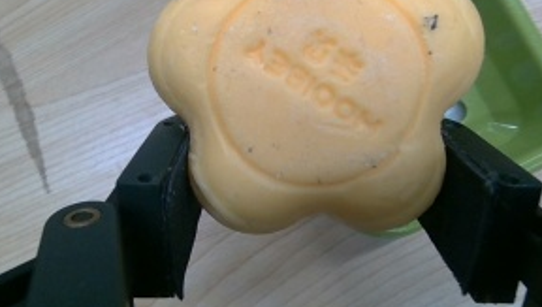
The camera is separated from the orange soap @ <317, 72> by 6.8 centimeters.
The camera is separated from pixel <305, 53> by 6.7 centimeters.
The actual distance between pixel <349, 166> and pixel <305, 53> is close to 2.1 centimeters.
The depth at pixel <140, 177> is 7.3 centimeters.
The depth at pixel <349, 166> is 7.1 centimeters.
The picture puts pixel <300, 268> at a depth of 17.7 centimeters.
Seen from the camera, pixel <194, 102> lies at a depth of 7.2 centimeters.
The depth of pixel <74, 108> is 18.7 centimeters.
